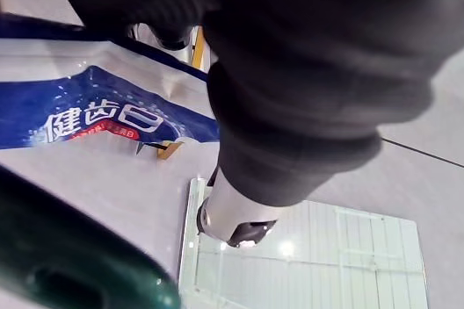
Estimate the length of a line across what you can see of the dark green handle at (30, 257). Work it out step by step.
True size ≈ 2.4 cm
Edge pixels: (10, 292), (63, 202)
Apparent size = √((63 - 10)² + (292 - 202)²) = 104 px
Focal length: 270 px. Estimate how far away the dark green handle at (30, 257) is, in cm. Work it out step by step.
Depth = focal length · true size / apparent size = 270 · 2.4 / 104 = 6.2 cm
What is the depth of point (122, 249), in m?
0.073
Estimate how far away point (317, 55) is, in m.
0.058
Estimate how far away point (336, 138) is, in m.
0.080
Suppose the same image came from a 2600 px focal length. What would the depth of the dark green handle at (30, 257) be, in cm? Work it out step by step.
Depth = focal length · true size / apparent size = 2600 · 2.4 / 104 = 60.0 cm
